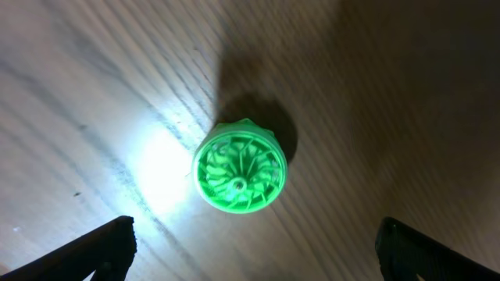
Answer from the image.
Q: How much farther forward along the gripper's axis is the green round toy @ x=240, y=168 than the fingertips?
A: 4.4 centimetres.
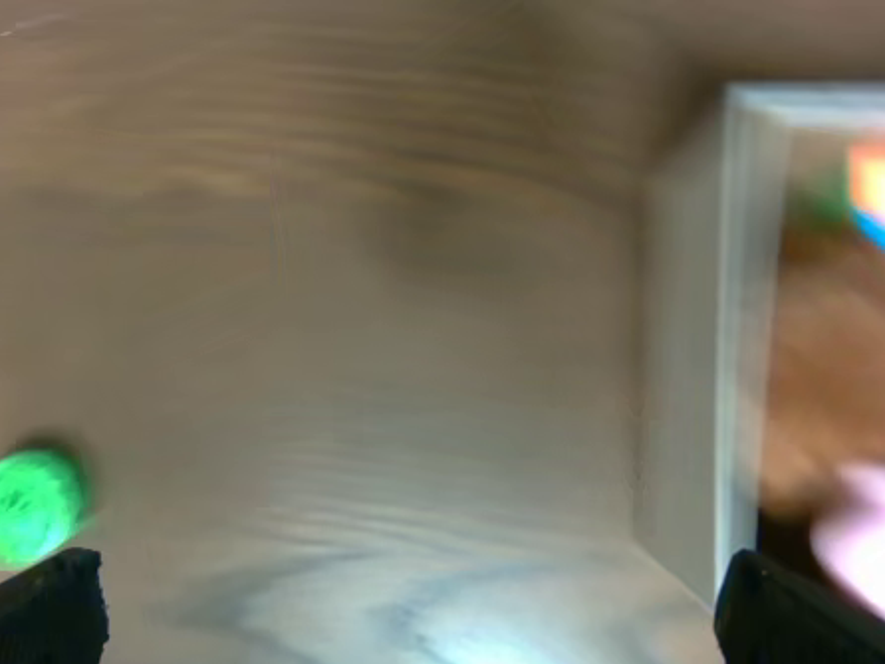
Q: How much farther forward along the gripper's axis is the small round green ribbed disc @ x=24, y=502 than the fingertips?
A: 17.9 centimetres.
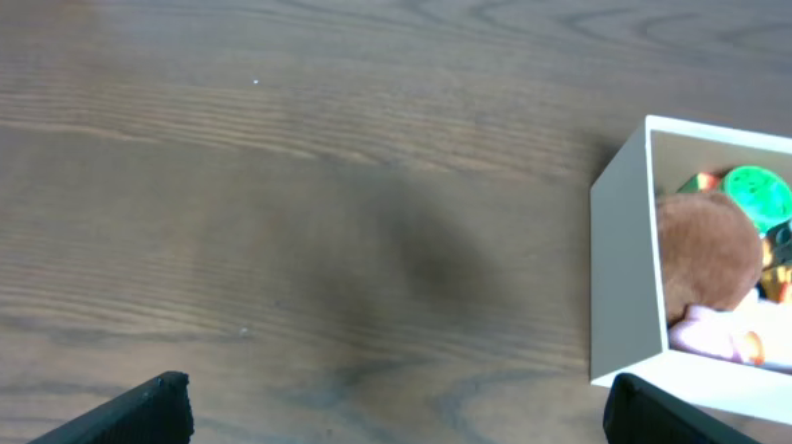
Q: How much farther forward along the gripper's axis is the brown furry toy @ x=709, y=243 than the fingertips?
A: 18.9 centimetres.
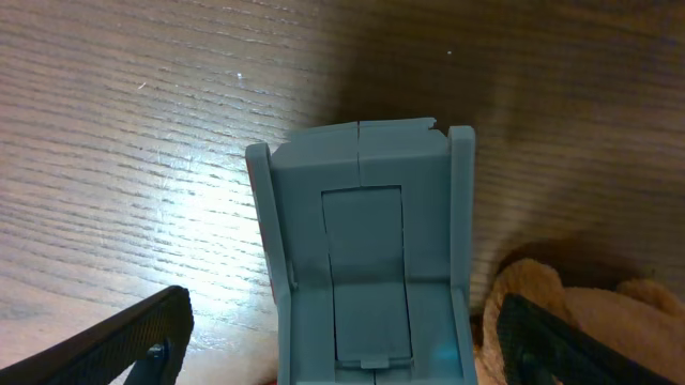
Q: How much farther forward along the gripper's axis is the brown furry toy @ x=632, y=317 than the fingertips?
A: 1.7 centimetres.
